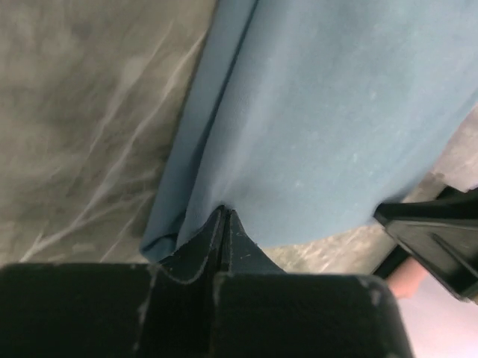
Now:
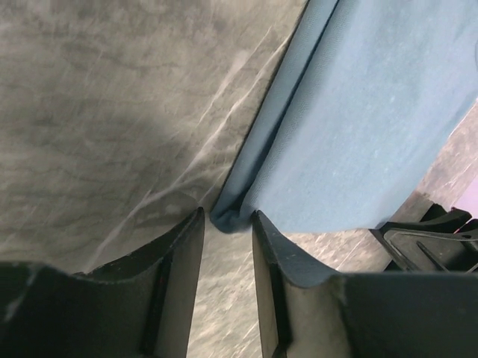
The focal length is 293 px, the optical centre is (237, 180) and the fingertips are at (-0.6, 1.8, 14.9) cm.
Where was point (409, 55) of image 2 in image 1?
[390, 39]
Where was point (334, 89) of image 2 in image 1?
[279, 93]
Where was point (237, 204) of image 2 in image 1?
[172, 231]
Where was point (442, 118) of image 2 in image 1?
[449, 105]
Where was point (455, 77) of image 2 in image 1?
[467, 55]
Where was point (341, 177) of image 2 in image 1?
[308, 187]
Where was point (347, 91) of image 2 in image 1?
[302, 93]
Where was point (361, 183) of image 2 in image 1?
[338, 191]
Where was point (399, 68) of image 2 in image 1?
[377, 57]
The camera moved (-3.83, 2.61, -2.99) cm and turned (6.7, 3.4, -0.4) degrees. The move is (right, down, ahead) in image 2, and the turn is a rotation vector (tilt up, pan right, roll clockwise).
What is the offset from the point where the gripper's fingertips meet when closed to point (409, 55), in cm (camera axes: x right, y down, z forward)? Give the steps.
Same point in image 1: (390, 39)
Lens distortion: small
Corrected for the turn = (390, 39) rotated by (-6.7, -3.4, 0.4) degrees = (363, 83)
Shift in x = 363 − 409 = -46 px
Pixels from centre = 363 − 237 = 126 px
Depth = (focal length × move right − pixels from centre × move ahead) ÷ shift = (293 × (-3.83) − 126 × (-2.99)) ÷ (-46) = (-1122.19 − (-376.74)) ÷ (-46) = -745.45 ÷ (-46) = 16.2 cm
Right of the camera = (x − centre x) × depth ÷ focal length = (409 − 237) × 16.2 ÷ 293 = 9.5 cm
Down from the camera = (y − centre y) × depth ÷ focal length = (55 − 180) × 16.2 ÷ 293 = -6.9 cm
From the fingertips = (right, down, depth) − fingertips = (9.5, -6.9, 16.2) − (-0.6, 1.8, 14.9) = (10.1, -8.7, 1.3) cm
Is that point where the fingertips would close? no
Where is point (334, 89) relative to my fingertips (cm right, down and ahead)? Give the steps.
Same point in image 1: (279, 93)
Lens distortion: small
Corrected for the turn = (279, 93) rotated by (-6.7, -3.4, 0.4) degrees = (261, 130)
Shift in x = 261 − 334 = -73 px
Pixels from centre = 261 − 237 = 24 px
Depth = (focal length × move right − pixels from centre × move ahead) ÷ shift = (293 × (-3.83) − 24 × (-2.99)) ÷ (-73) = (-1122.19 − (-71.76)) ÷ (-73) = -1050.43 ÷ (-73) = 14.4 cm
Right of the camera = (x − centre x) × depth ÷ focal length = (334 − 237) × 14.4 ÷ 293 = 4.8 cm
Down from the camera = (y − centre y) × depth ÷ focal length = (89 − 180) × 14.4 ÷ 293 = -4.5 cm
From the fingertips = (right, down, depth) − fingertips = (4.8, -4.5, 14.4) − (-0.6, 1.8, 14.9) = (5.4, -6.3, -0.5) cm
Is that point where the fingertips would close? no
